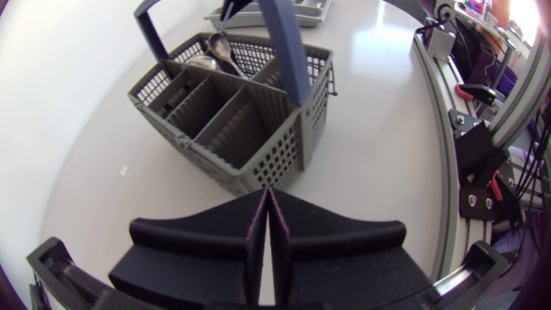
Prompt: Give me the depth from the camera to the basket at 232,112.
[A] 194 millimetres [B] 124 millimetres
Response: A

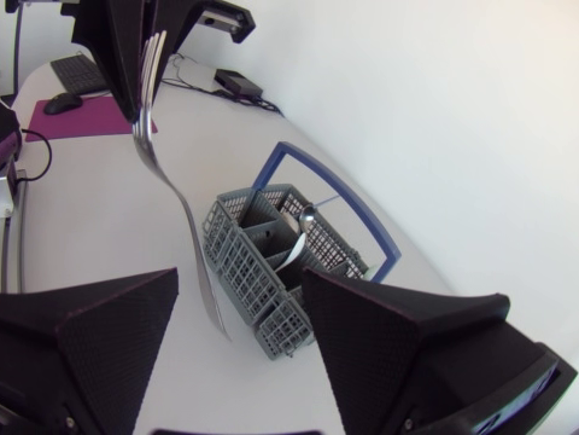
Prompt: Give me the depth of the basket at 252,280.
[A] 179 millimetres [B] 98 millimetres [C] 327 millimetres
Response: C

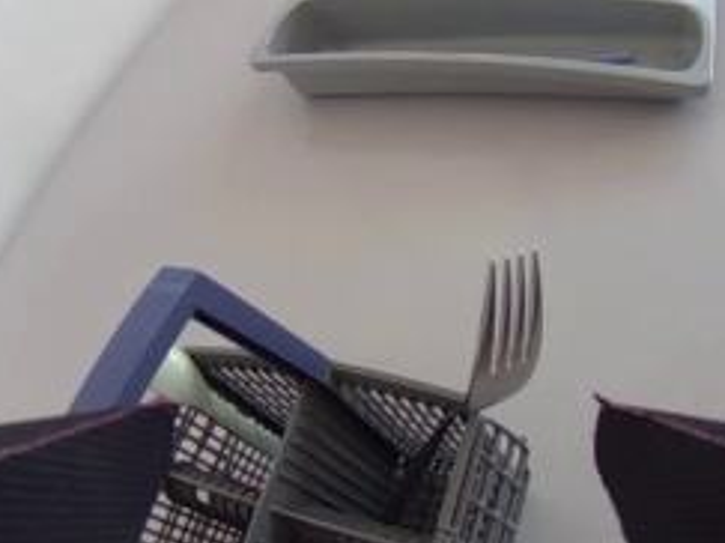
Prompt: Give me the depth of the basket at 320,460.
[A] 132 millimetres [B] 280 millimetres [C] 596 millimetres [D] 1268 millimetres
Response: B

